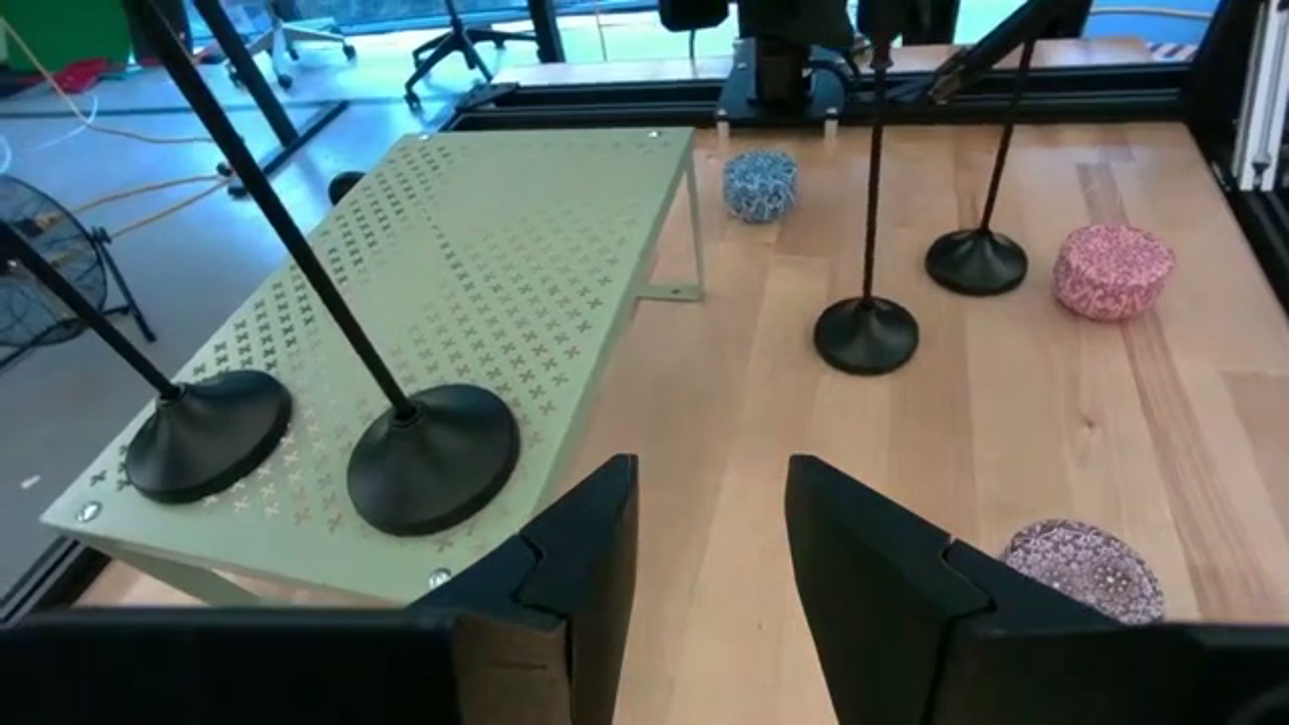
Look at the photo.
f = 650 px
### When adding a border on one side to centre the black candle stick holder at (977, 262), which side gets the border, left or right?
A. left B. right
B.

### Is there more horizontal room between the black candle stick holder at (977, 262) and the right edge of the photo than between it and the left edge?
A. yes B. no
B.

